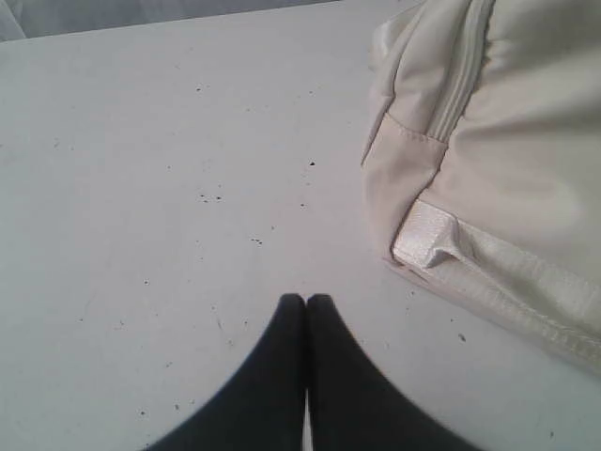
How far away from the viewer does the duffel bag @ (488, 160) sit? 26.2cm
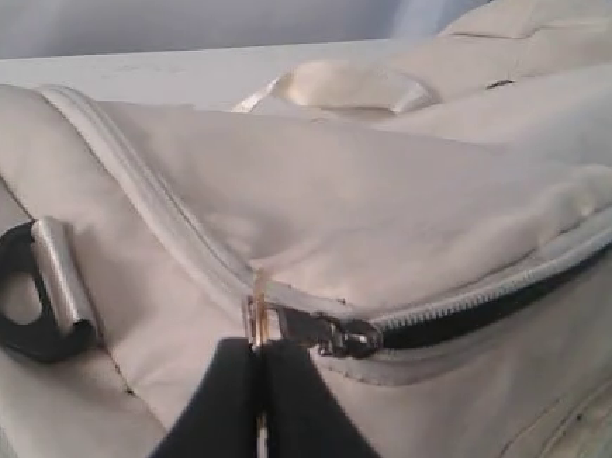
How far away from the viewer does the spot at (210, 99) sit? 63.0cm
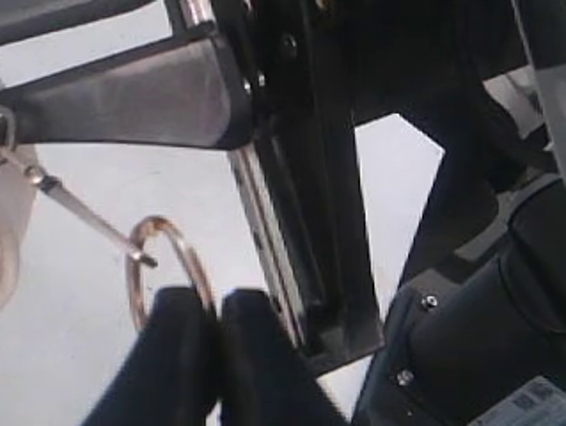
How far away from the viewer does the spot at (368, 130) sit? 71.4cm
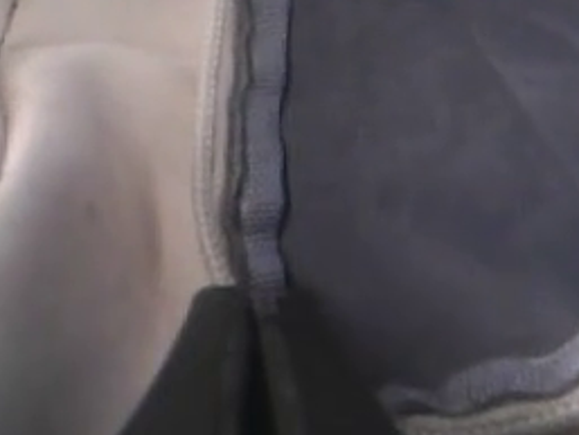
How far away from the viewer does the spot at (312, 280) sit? 16.3cm
